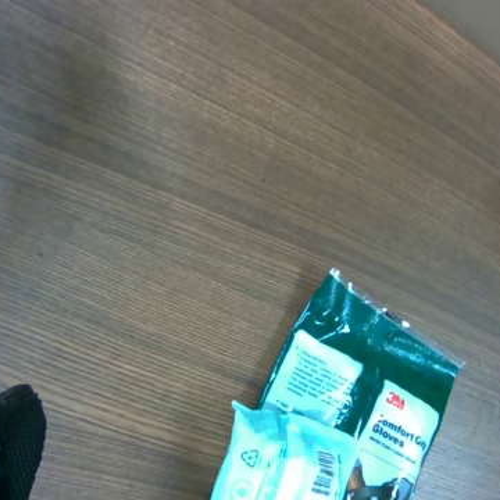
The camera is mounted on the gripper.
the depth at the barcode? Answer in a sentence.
It's roughly 25.7 cm from the lens.
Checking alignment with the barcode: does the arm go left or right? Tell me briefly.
Right, I think.
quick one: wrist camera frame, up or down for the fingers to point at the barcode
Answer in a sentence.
Move the hand down.
